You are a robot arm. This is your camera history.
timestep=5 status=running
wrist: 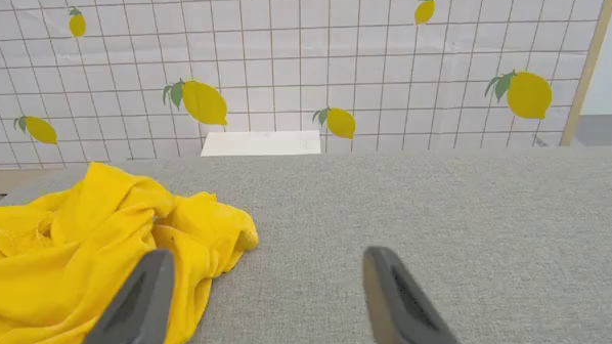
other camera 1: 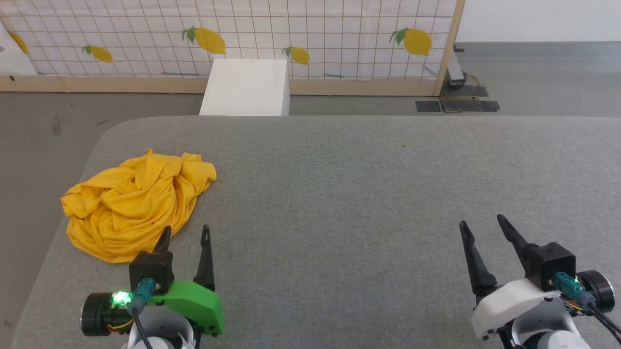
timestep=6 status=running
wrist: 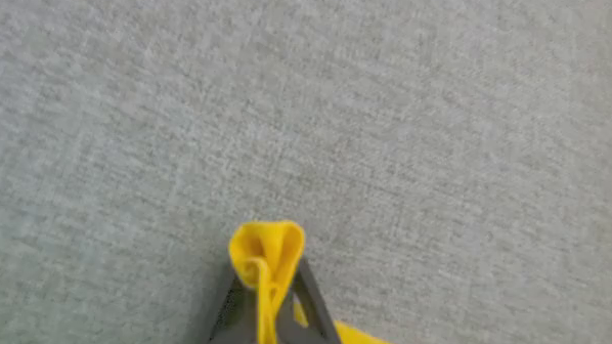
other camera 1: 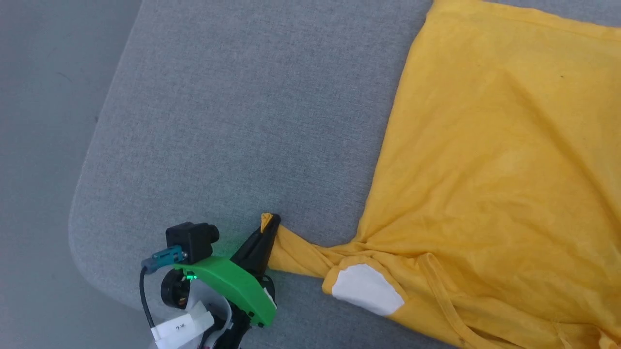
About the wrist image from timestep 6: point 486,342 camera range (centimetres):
12.1
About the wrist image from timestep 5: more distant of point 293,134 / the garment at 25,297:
point 293,134
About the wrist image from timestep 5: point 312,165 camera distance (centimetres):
45.5
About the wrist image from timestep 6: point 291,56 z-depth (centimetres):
12.0
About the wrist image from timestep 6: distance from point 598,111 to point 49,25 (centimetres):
15.4
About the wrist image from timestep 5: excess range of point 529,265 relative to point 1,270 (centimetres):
8.5
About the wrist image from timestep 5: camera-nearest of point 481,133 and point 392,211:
point 392,211
